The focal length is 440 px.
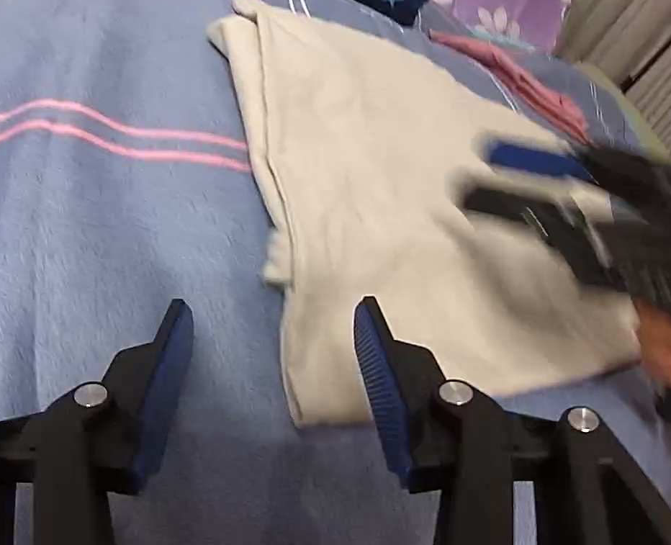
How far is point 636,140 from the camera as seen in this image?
1.003 metres

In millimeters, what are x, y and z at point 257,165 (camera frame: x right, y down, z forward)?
(-33, -46, 185)

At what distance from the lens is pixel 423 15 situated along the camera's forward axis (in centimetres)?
72.3

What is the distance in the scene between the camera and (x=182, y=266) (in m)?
0.149

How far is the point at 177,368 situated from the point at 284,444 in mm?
49

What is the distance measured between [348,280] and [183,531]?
0.112 metres

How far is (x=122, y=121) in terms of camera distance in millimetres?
168

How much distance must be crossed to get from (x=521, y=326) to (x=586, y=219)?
0.085 m

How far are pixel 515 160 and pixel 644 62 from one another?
1.630m

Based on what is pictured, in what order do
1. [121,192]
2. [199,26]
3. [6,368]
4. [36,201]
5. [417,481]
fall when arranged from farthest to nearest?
[199,26] > [121,192] > [36,201] > [6,368] > [417,481]

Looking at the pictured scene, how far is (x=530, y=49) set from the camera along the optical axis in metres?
1.004

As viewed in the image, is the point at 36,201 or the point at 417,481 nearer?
the point at 417,481

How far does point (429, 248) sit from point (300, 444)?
0.117 meters

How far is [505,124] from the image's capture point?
0.407 metres

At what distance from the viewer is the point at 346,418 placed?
14.7 cm

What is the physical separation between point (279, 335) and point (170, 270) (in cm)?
4.4

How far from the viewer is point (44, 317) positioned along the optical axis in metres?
0.114

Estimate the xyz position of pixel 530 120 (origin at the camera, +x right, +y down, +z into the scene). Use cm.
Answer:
(23.8, -16.9, 47.0)

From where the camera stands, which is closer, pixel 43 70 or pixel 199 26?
pixel 43 70

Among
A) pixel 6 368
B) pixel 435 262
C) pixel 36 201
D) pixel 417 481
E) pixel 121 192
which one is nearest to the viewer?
pixel 417 481

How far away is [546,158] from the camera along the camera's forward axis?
212mm

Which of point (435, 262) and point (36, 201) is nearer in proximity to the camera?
point (36, 201)

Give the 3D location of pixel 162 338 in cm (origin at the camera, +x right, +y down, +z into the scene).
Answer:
(-4.1, 1.7, 10.0)
